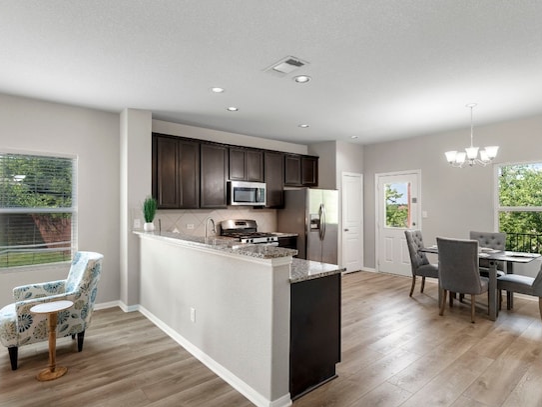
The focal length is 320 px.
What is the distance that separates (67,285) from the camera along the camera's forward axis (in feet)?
10.7

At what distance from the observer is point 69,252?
13.4 feet

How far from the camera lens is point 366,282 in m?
5.85

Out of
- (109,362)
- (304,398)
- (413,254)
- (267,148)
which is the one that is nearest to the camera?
(304,398)

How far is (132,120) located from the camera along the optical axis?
4203mm

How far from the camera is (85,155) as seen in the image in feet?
13.6

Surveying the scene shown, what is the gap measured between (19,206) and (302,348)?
363cm

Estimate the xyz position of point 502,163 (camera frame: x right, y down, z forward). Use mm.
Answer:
(3600, -621, 5127)

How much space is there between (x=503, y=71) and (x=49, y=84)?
451 centimetres

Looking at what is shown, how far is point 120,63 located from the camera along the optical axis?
9.41 ft

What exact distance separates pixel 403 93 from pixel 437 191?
9.19 feet

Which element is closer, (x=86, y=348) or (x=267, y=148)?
(x=86, y=348)

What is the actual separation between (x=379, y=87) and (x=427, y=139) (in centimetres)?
298

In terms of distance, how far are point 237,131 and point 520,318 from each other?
15.6ft

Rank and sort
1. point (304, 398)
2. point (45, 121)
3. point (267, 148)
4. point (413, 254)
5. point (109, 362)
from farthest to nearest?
point (267, 148), point (413, 254), point (45, 121), point (109, 362), point (304, 398)

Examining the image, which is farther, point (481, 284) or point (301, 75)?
point (481, 284)

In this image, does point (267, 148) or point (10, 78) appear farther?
point (267, 148)

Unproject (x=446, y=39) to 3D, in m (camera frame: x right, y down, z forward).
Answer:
(1.34, -1.25, 2.52)

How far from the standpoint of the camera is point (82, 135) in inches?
163

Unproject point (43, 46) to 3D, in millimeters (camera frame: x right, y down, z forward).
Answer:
(-1810, -1245, 2536)

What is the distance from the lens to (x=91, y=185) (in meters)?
4.19

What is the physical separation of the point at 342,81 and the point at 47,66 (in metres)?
2.81

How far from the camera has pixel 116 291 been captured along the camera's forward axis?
4373 millimetres
